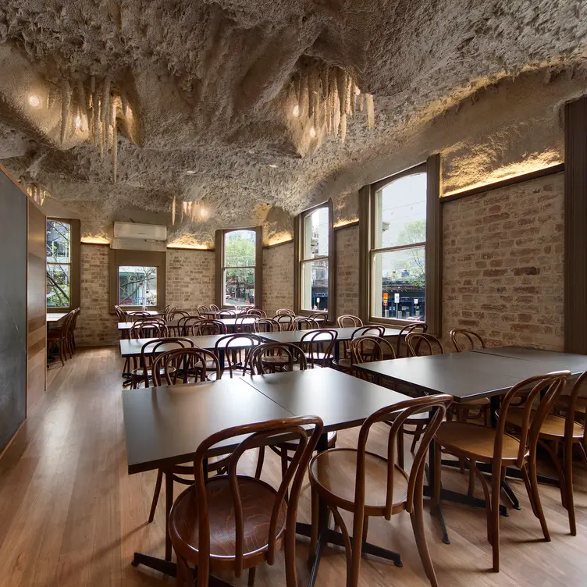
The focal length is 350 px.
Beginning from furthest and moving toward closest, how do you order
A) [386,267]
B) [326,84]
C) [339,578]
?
[386,267], [326,84], [339,578]

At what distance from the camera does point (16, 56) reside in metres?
3.11

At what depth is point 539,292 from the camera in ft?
11.3

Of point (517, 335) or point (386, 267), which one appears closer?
point (517, 335)

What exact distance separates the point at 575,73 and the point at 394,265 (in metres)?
2.88

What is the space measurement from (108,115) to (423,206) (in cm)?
397

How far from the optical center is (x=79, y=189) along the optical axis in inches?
279

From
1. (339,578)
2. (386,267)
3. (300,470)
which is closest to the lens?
(300,470)

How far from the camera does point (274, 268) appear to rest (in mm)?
8492

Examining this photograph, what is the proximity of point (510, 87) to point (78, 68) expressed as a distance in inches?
171

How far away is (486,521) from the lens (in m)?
2.01

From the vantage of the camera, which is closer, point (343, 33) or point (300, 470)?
point (300, 470)

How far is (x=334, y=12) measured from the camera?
94.3 inches

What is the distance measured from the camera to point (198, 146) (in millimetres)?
4727

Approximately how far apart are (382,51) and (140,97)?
246 centimetres

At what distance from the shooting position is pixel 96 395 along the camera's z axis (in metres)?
4.30

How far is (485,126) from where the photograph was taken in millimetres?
3973

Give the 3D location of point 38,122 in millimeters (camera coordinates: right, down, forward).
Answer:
(-2659, -1788, 3656)

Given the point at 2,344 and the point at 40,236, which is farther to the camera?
the point at 40,236

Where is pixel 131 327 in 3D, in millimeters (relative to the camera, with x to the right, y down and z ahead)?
(-2298, 482, 4973)

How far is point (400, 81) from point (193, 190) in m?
4.98

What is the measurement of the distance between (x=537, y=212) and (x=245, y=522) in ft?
12.4

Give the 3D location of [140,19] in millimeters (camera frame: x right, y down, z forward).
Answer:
(-1187, -2124, 2713)
